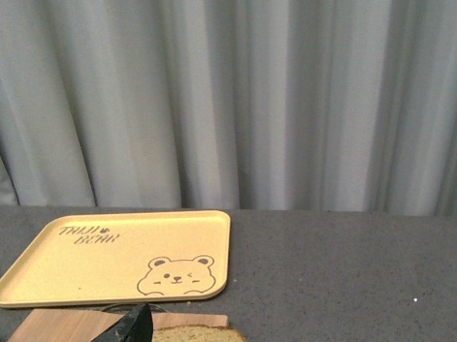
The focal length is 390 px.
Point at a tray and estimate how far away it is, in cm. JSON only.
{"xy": [152, 256], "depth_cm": 58.1}
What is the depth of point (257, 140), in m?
0.684
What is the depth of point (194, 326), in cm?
41.7
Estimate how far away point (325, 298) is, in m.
0.497
